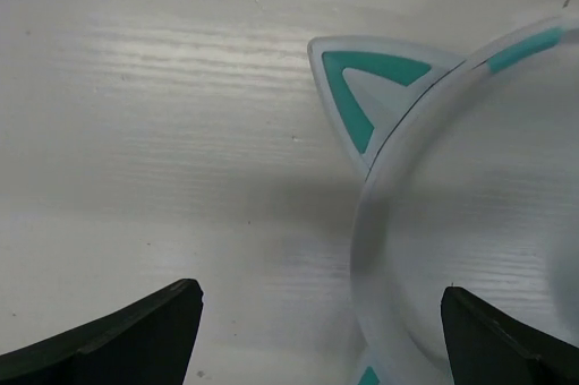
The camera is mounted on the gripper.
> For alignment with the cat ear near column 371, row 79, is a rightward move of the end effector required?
Yes.
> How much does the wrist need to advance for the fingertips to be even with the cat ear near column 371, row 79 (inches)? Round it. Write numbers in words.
Two inches.
